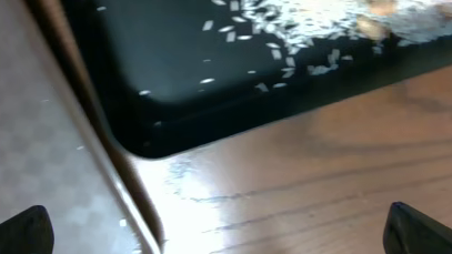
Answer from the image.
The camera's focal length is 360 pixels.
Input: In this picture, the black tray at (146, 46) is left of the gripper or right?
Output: left
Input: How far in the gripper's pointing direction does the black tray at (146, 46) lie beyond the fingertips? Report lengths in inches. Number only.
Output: 6
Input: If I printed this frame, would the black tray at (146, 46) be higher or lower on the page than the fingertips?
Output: higher
